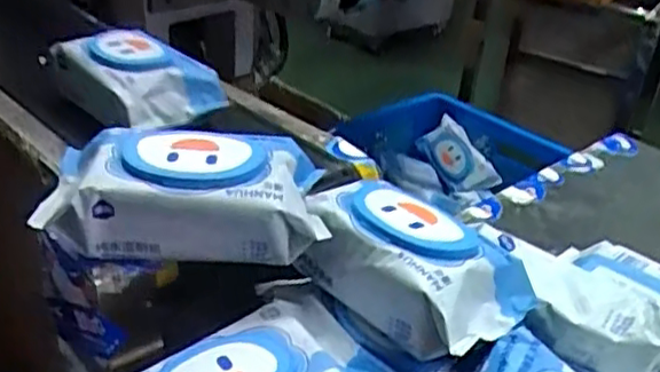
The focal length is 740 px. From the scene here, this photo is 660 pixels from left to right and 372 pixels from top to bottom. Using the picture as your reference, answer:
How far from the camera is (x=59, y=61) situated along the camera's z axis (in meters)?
0.718

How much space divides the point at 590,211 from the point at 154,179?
0.528 m

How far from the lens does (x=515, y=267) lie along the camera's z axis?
1.827ft

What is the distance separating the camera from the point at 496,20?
2.042m

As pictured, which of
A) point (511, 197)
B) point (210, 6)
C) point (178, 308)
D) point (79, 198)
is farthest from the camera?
point (210, 6)

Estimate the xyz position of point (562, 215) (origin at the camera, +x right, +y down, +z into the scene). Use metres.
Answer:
(0.262, 0.034, 0.845)

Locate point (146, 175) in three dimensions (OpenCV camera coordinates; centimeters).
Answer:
(-13.2, -0.7, 52.7)

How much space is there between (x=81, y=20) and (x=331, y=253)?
0.648 m

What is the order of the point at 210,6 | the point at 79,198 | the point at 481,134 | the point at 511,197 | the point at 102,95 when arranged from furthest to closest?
1. the point at 481,134
2. the point at 210,6
3. the point at 511,197
4. the point at 102,95
5. the point at 79,198

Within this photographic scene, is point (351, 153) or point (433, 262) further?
point (351, 153)

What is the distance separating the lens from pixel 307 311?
58.2cm

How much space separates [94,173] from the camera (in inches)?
21.14

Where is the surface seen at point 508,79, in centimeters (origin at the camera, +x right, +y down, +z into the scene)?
(54.9, -32.8, 229.8)

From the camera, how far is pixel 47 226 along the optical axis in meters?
0.531

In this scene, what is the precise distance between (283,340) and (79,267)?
0.172m

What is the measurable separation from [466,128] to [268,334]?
3.974 feet

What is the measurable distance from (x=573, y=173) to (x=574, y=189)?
44 mm

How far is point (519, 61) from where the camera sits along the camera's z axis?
223.0 cm

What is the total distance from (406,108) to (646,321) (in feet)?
3.518

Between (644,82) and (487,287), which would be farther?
(644,82)

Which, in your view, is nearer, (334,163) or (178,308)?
(178,308)

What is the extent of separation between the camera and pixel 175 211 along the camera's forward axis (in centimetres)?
52.8

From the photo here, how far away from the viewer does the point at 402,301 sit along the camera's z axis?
0.520 m
